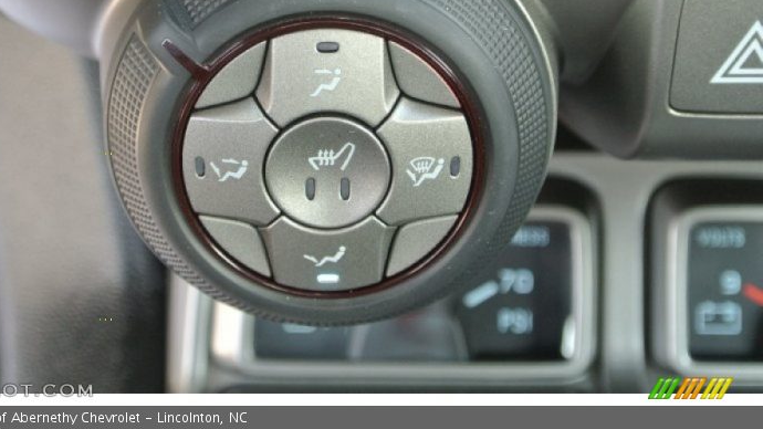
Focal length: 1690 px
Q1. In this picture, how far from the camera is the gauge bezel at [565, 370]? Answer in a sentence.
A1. The depth of the gauge bezel at [565, 370] is 14.0 in.

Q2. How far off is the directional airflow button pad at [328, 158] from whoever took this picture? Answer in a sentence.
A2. The range from the camera to the directional airflow button pad at [328, 158] is 10.8 in.

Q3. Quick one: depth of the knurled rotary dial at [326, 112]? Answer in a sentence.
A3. The depth of the knurled rotary dial at [326, 112] is 10.7 in.

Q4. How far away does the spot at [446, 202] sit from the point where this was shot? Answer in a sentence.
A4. The spot at [446, 202] appears at a camera distance of 11.1 in.

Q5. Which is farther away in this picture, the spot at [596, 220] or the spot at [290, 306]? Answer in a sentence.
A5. Seen from the camera, of the spot at [596, 220] and the spot at [290, 306] the further one is the spot at [596, 220].

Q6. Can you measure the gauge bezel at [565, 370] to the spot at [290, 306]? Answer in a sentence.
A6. distance from the gauge bezel at [565, 370] to the spot at [290, 306] is roughly 3.5 in

